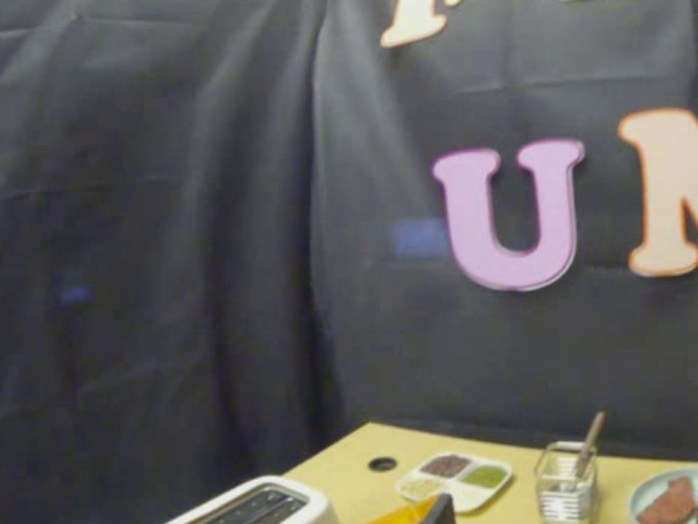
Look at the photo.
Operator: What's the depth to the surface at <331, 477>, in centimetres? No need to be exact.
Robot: Roughly 77 centimetres
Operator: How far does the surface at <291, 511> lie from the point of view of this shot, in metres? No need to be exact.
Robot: Roughly 0.42 metres
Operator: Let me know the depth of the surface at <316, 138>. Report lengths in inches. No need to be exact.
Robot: Roughly 46 inches
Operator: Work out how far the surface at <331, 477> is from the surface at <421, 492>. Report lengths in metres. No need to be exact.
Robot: Roughly 0.19 metres
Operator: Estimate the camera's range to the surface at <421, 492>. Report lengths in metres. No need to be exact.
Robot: Roughly 0.64 metres
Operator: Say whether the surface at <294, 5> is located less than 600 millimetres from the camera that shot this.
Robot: No
